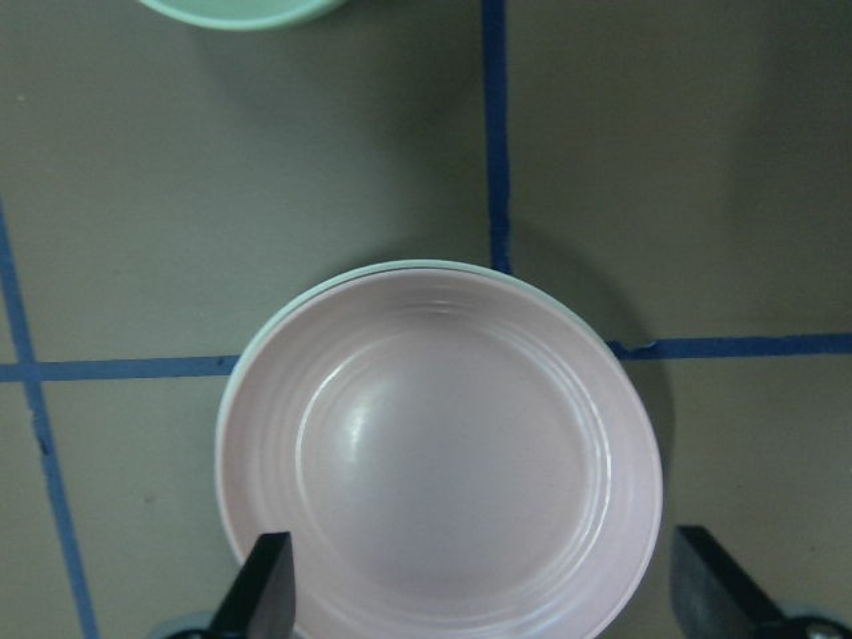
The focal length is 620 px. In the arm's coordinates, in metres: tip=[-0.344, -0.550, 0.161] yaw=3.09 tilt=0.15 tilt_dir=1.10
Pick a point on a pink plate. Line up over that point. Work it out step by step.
Pink plate: pixel (445, 438)
Where the gripper would land: (472, 359)
Gap right in the image ≈ -0.015 m
Gap up in the image ≈ -0.045 m
Image right, in the arm's axes = (cos(yaw), sin(yaw)) = (cos(3.09), sin(3.09)) = (-0.999, 0.052)
Image up, in the arm's axes = (-sin(yaw), cos(yaw)) = (-0.052, -0.999)
Move = gap right × image right + gap up × image up = -0.015 × (-0.999, 0.052) + (-0.045) × (-0.052, -0.999) = (0.017, 0.044) m
New position = tip + move = (-0.344, -0.550) + (0.017, 0.044) = (-0.327, -0.506) m
Distance to move = √(0.017² + 0.044²) = 0.047 m
Already lined up (within 0.02 m)? 0.047 ≥ 0.02, so no
